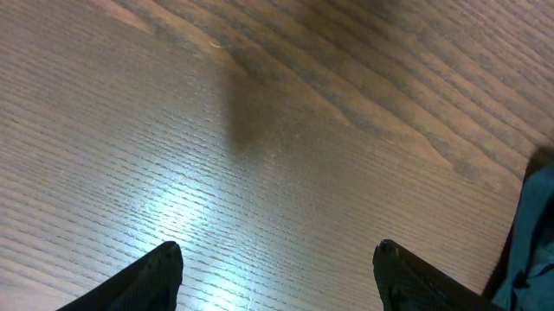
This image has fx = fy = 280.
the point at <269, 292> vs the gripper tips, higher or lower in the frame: lower
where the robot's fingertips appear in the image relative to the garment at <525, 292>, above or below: above
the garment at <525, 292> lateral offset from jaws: 20.4 centimetres right
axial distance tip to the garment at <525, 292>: 8.7 centimetres
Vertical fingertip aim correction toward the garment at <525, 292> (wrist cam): down
